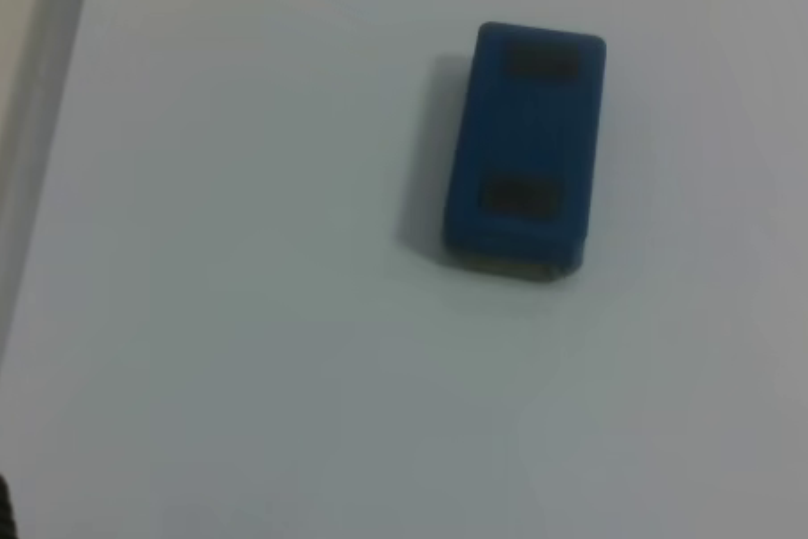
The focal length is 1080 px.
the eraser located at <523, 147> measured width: 5.3 centimeters
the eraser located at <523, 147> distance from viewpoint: 43.0 centimeters
